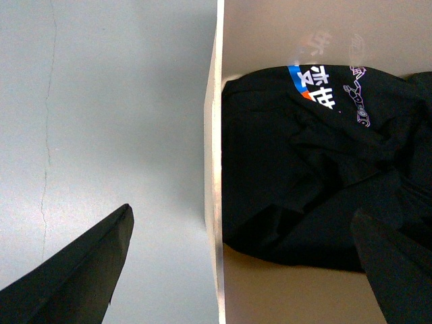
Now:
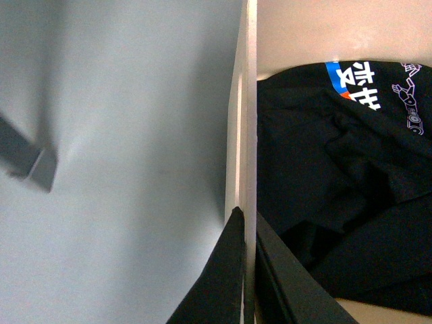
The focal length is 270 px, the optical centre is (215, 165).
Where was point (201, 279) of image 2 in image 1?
on the gripper
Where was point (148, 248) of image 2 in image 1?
hidden
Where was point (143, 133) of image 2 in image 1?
[101, 99]
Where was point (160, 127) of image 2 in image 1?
[121, 91]
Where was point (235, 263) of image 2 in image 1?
on the gripper
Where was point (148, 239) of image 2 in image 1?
hidden
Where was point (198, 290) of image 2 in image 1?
on the gripper
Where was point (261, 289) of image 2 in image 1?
on the gripper
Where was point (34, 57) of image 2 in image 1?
out of view
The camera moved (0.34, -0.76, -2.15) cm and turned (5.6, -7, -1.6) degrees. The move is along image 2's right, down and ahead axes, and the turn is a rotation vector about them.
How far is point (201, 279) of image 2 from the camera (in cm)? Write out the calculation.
In image 1: it moves with the camera, so can't triangulate
Depth ≈ 6.5 cm
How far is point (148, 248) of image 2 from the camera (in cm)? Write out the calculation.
In image 1: hidden, so can't triangulate
Depth ≈ 33.9 cm
